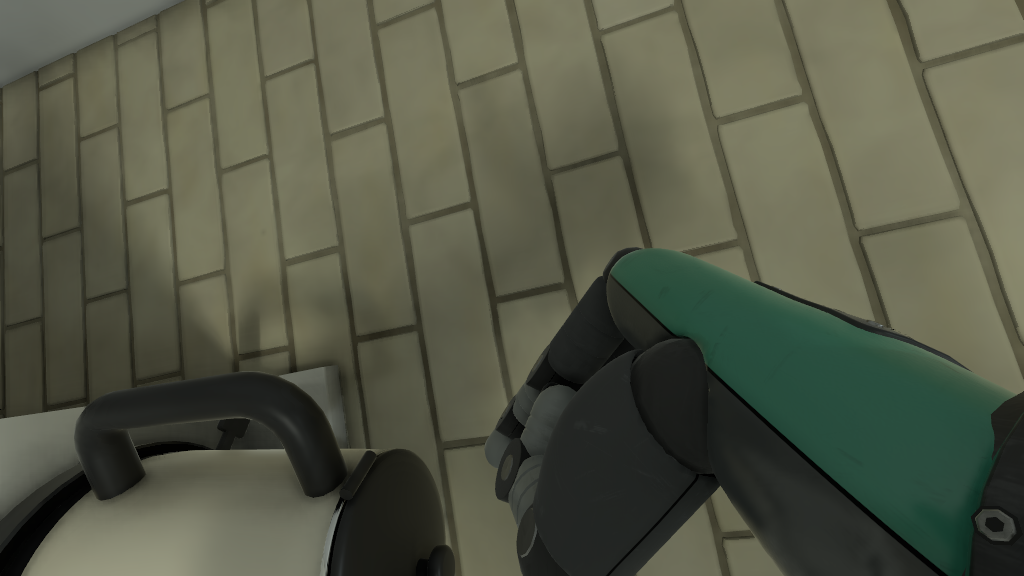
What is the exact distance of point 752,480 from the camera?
0.232 ft

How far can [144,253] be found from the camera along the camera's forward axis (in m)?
0.48

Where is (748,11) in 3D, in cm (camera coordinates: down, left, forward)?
(-22.4, -19.2, 33.7)

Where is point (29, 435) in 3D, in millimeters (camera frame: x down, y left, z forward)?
(93, 303, 261)

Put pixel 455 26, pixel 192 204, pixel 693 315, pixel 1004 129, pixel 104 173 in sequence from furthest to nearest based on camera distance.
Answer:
pixel 104 173, pixel 192 204, pixel 455 26, pixel 1004 129, pixel 693 315

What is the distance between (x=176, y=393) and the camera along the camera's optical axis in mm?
214

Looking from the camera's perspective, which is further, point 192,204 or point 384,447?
point 192,204

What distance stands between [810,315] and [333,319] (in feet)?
1.31

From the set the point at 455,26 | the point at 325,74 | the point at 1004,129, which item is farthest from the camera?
the point at 325,74

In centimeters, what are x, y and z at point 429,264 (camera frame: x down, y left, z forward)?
(-2.2, 7.7, 38.6)

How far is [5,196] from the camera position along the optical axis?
0.55m

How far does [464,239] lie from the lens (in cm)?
37.9

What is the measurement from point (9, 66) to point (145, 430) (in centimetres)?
59.1

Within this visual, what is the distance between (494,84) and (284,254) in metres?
0.27

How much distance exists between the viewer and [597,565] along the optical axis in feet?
0.33

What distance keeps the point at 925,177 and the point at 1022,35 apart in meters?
0.12

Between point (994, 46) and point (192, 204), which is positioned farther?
point (192, 204)

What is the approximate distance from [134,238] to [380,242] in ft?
1.06

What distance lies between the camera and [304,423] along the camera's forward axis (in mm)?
210

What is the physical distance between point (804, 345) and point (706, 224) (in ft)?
0.92

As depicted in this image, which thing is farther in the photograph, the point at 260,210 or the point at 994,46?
the point at 260,210

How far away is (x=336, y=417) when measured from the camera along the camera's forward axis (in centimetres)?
38.1

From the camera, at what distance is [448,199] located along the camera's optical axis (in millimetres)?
388
